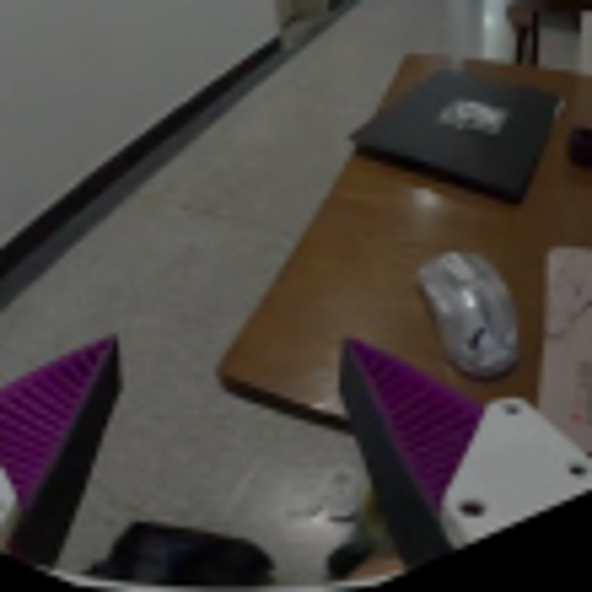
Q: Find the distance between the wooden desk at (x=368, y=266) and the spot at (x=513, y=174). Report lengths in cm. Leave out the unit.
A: 21.3
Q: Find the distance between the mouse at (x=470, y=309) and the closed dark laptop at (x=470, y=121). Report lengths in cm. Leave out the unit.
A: 34.2
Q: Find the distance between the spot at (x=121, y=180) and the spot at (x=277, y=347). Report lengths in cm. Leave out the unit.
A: 187.9
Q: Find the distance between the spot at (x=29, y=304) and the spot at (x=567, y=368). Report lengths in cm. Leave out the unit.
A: 164.7
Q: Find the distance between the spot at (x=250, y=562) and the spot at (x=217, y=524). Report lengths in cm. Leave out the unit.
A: 25.2
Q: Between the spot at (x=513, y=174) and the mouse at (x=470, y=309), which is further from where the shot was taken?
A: spot at (x=513, y=174)
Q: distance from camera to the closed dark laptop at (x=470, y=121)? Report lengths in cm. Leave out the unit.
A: 57.8
